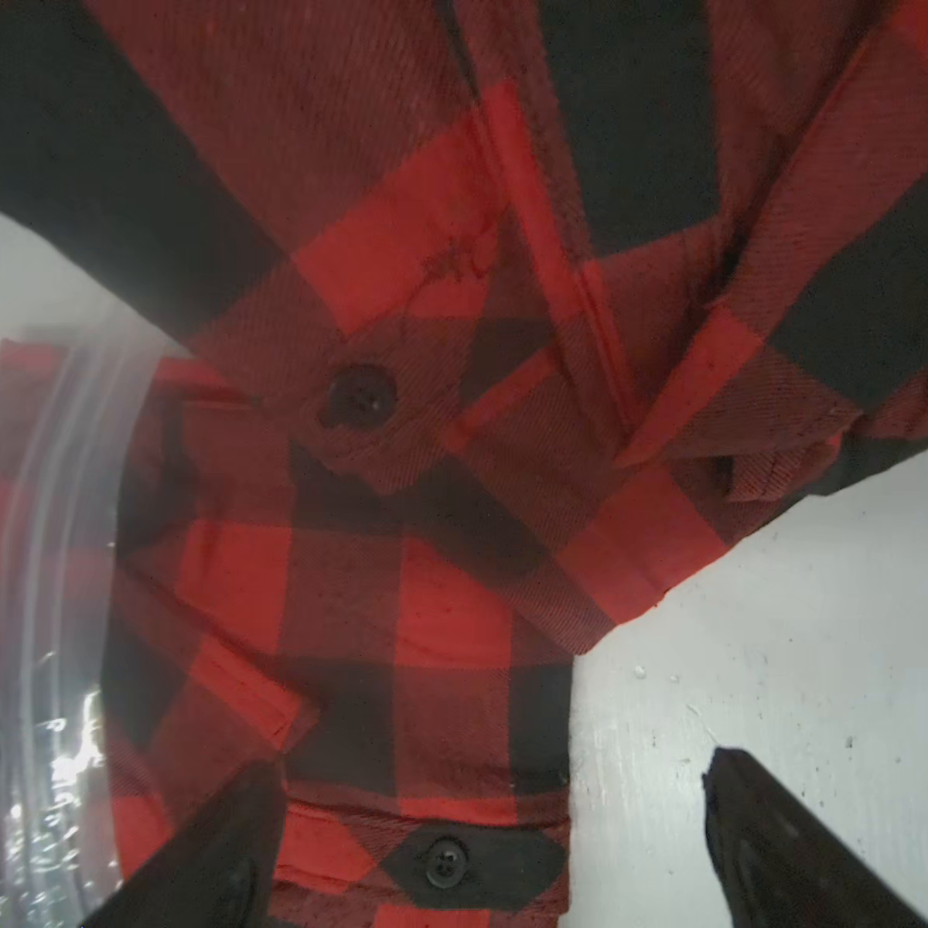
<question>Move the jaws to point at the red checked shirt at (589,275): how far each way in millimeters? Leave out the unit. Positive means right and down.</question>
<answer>26, -74</answer>
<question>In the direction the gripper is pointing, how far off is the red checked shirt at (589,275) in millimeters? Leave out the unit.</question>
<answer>46</answer>
